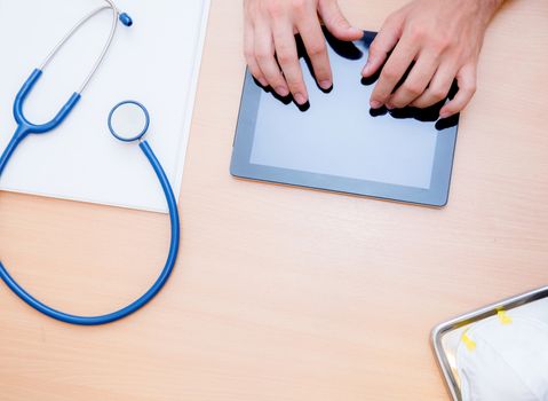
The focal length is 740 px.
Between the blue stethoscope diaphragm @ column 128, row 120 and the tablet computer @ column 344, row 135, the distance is 10 inches.
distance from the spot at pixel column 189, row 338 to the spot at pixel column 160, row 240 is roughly 4 inches
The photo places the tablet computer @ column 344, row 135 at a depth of 32 inches.
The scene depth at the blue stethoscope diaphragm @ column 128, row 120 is 33 inches.
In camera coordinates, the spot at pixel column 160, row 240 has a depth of 33 inches.
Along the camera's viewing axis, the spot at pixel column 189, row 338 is 32 inches out.
